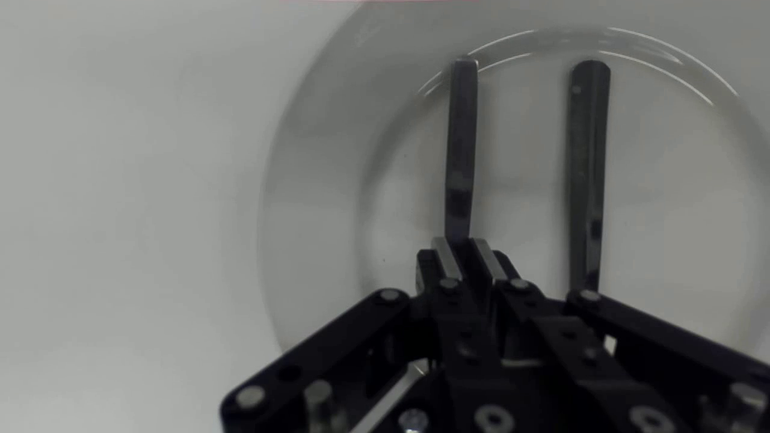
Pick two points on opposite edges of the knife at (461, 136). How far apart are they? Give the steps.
True span ≈ 7.8 cm
Opposite edges: (457, 244), (464, 58)
Span in the image = √((464 − 457)² + (244 − 58)²) = 186 px
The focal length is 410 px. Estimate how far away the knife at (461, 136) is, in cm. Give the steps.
Distance = focal length × true span ÷ span in the image = 410 × 7.8 ÷ 186 = 17.2 cm
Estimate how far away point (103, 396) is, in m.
0.216
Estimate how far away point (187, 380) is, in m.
0.210
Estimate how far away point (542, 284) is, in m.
0.183
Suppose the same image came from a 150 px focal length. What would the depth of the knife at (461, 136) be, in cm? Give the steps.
Distance = focal length × true span ÷ span in the image = 150 × 7.8 ÷ 186 = 6.3 cm
